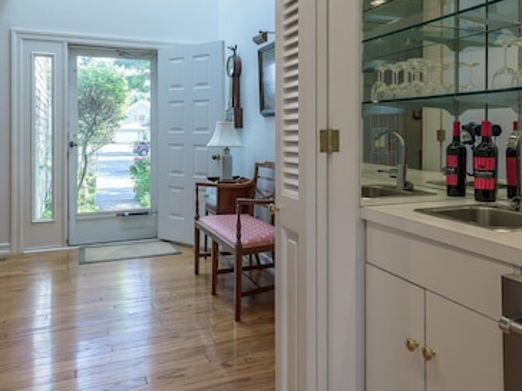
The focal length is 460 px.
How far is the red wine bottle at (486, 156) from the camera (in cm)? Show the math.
Endpoints: (485, 119), (485, 202)
Physical size ≈ 32.1 cm
Size in the image = 202 - 119 = 83 px
Distance = focal length × physical size / size in the image = 460 × 32.1 / 83 = 177.9 cm
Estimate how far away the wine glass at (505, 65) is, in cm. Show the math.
Endpoints: (509, 36), (502, 87)
Physical size ≈ 21.4 cm
Size in the image = √((509 - 502)² + (87 - 36)²) = 51 px
Distance = focal length × physical size / size in the image = 460 × 21.4 / 51 = 193.0 cm
